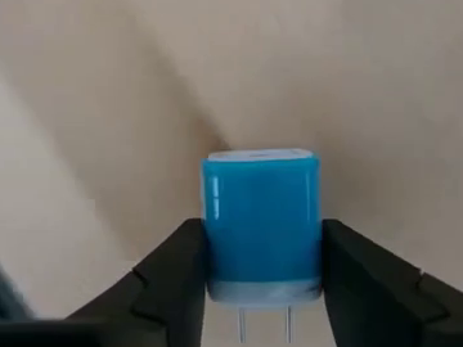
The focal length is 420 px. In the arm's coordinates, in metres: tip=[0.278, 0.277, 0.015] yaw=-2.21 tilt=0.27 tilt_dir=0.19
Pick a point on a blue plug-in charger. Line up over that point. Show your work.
Blue plug-in charger: pixel (259, 226)
Going straight down, the gripper lands at: (263, 236)
Gap right in the picture ≈ 0.000 m
Gap up in the picture ≈ 0.008 m
Picture right, in the arm's axes = (cos(yaw), sin(yaw)) = (cos(-2.21), sin(-2.21)) = (-0.597, -0.803)
Picture up, in the arm's axes = (-sin(yaw), cos(yaw)) = (0.803, -0.597)
Move = gap right · picture right + gap up · picture up = 0.000 · (-0.597, -0.803) + 0.008 · (0.803, -0.597) = (0.006, -0.005) m
Target = tip + move = (0.278, 0.277) + (0.006, -0.005) = (0.284, 0.272) m
Distance to move = √(0.006² + (-0.005)²) = 0.008 m
Already lined up (within 0.02 m)? 0.008 < 0.02, so yes
